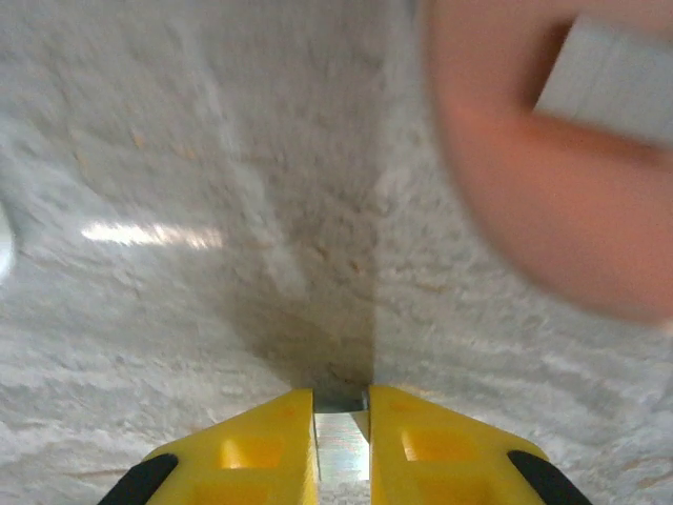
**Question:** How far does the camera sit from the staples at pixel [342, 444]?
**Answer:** From the viewpoint of this photo, the staples at pixel [342, 444] is 10.0 cm away.

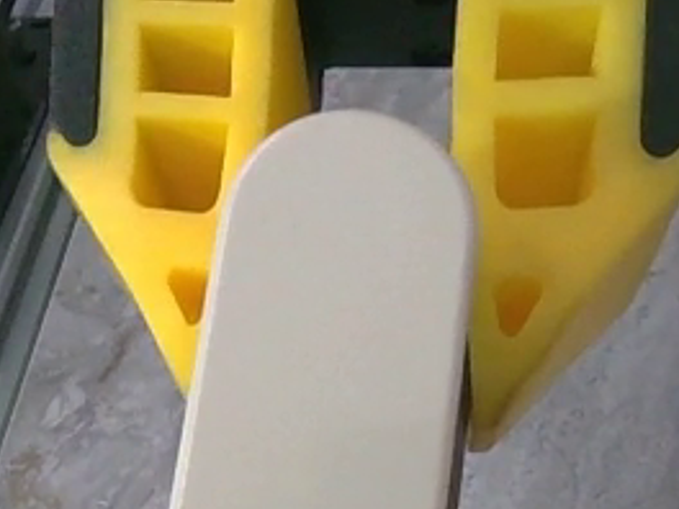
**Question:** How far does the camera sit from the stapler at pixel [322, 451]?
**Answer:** From the viewpoint of this photo, the stapler at pixel [322, 451] is 7.8 cm away.

